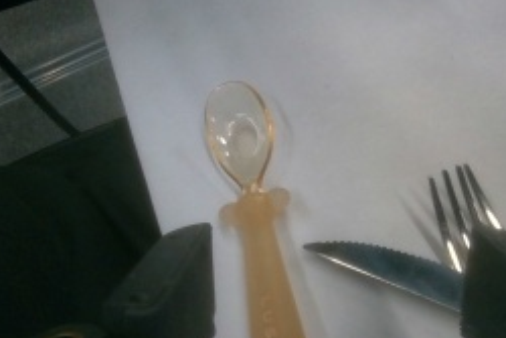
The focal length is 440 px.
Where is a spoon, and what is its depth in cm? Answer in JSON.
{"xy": [237, 118], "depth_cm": 19.5}
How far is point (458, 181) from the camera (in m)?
0.17
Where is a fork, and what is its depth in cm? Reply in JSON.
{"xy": [458, 239], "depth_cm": 15.6}
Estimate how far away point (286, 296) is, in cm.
15.3
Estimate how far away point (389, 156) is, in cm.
17.5
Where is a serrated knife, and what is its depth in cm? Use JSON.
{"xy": [417, 276], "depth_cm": 14.8}
